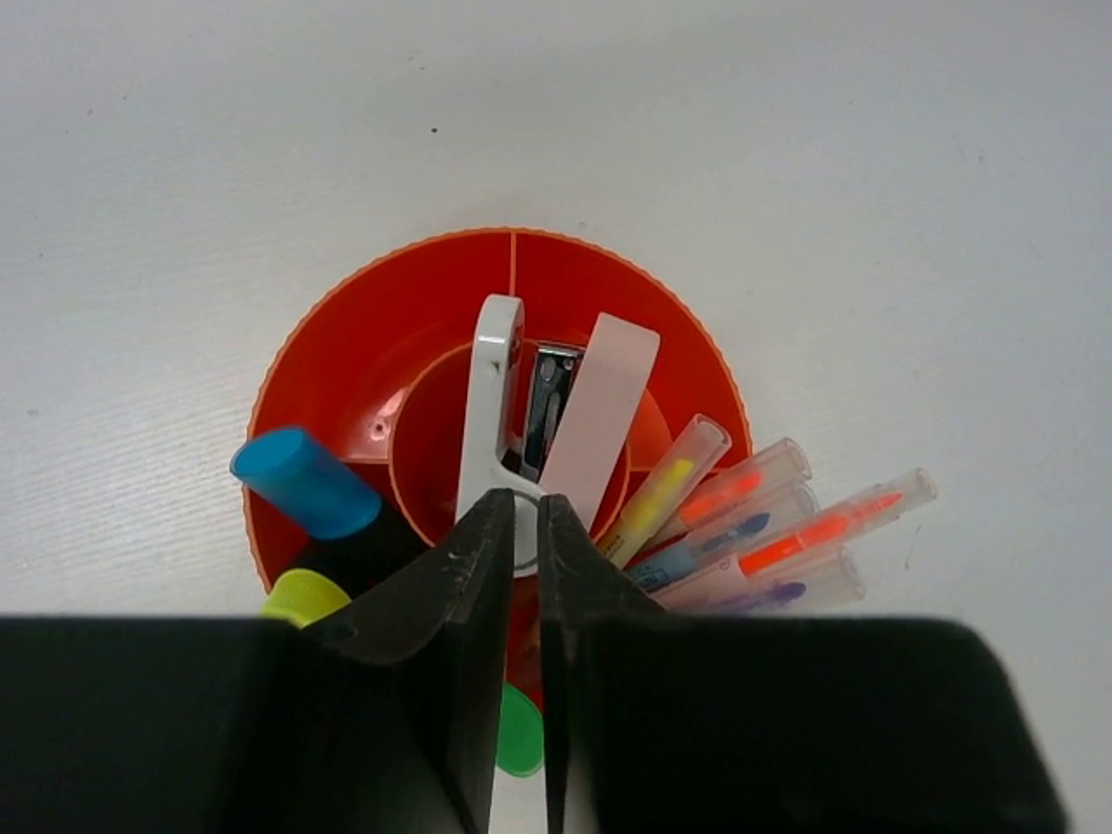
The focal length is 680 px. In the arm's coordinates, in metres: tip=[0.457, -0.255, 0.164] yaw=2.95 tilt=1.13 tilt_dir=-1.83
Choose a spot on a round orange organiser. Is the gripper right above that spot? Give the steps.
Round orange organiser: pixel (369, 374)
Where the gripper would land: (523, 505)
Gap right in the picture ≈ -0.048 m
Gap up in the picture ≈ 0.059 m
Picture right, in the arm's axes = (cos(yaw), sin(yaw)) = (cos(2.95), sin(2.95)) = (-0.982, 0.190)
Picture up, in the arm's axes = (-sin(yaw), cos(yaw)) = (-0.190, -0.982)
Move = gap right × picture right + gap up × picture up = -0.048 × (-0.982, 0.190) + 0.059 × (-0.190, -0.982) = (0.036, -0.067) m
Goal = tip + move = (0.457, -0.255) + (0.036, -0.067) = (0.493, -0.322) m
Distance to move = √(0.036² + (-0.067)²) = 0.076 m
Lined up (within 0.02 m)? 0.076 ≥ 0.02, so no
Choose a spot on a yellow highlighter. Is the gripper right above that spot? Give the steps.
Yellow highlighter: pixel (701, 443)
Where the gripper would land: (523, 505)
Gap right in the picture ≈ 0.051 m
Gap up in the picture ≈ 0.021 m
Picture right, in the arm's axes = (cos(yaw), sin(yaw)) = (cos(2.95), sin(2.95)) = (-0.982, 0.190)
Picture up, in the arm's axes = (-sin(yaw), cos(yaw)) = (-0.190, -0.982)
Move = gap right × picture right + gap up × picture up = 0.051 × (-0.982, 0.190) + 0.021 × (-0.190, -0.982) = (-0.054, -0.011) m
Goal = tip + move = (0.457, -0.255) + (-0.054, -0.011) = (0.403, -0.266) m
Distance to move = √((-0.054)² + (-0.011)²) = 0.055 m
Lined up (within 0.02 m)? 0.055 ≥ 0.02, so no
